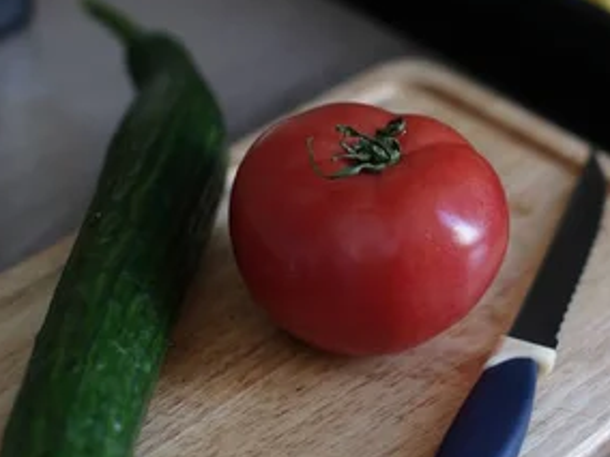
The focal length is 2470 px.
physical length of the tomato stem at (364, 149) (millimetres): 30
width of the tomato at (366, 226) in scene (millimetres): 85
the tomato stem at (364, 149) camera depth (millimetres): 756
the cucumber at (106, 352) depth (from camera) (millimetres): 724
